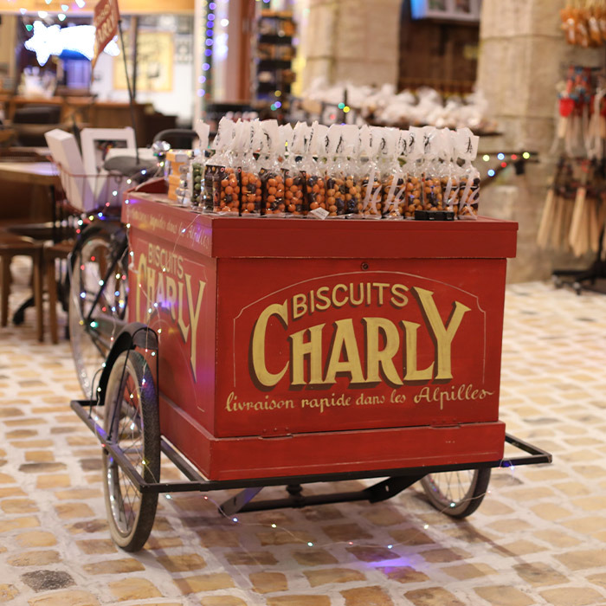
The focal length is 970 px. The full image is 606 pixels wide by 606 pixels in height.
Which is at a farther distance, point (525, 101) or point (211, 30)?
point (211, 30)

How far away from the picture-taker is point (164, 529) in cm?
331

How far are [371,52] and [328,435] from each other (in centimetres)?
817

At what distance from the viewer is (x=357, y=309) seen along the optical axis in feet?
9.15

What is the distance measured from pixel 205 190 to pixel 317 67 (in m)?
7.94

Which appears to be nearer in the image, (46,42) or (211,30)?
(46,42)

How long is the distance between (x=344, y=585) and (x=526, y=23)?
6.46 meters

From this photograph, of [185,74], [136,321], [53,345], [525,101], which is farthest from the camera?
[185,74]

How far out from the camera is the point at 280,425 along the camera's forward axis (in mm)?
2760

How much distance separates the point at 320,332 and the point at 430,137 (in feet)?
2.41

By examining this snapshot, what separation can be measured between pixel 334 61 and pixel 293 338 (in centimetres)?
805

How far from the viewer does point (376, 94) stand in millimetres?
9023

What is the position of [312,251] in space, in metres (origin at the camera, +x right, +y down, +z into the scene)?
(0.03, -0.14, 2.71)

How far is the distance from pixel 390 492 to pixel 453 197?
3.39ft

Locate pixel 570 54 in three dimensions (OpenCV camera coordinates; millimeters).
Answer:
(2326, -2161, 8438)

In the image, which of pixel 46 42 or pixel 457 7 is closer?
pixel 46 42

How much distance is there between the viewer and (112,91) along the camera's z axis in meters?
19.0

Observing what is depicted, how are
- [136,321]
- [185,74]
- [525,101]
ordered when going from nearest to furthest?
[136,321], [525,101], [185,74]

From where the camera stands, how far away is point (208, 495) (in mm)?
3654

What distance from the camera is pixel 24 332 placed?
623cm

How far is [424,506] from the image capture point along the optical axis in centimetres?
363

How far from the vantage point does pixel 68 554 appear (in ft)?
10.1

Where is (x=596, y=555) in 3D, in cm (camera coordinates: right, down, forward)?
(98, 84, 322)
